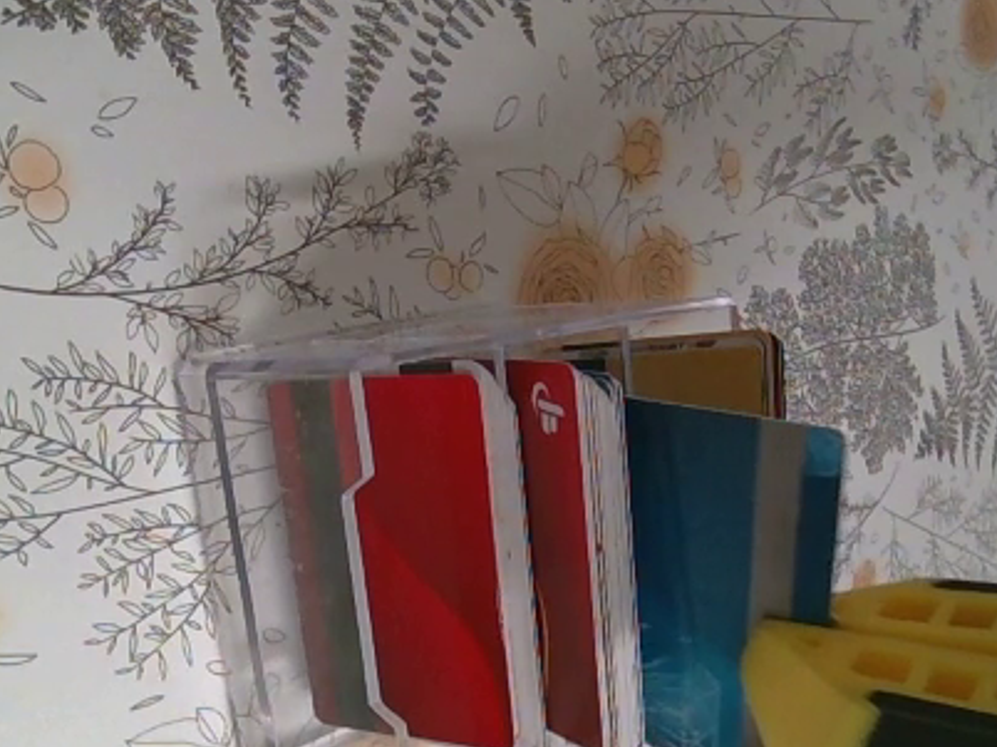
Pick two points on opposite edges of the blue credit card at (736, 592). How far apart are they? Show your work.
Real size ≈ 3.9 cm
Opposite edges: (638, 584), (828, 600)
Size in the image = sqrt((828 - 638)^2 + (600 - 584)^2) = 191 px
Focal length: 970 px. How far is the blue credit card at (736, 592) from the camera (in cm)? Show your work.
Depth = focal length * real size / size in the image = 970 * 3.9 / 191 = 19.8 cm
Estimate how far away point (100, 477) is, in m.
0.208
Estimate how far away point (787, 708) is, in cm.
18.6
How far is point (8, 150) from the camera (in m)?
0.190
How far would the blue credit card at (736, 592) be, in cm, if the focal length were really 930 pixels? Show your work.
Depth = focal length * real size / size in the image = 930 * 3.9 / 191 = 19.0 cm
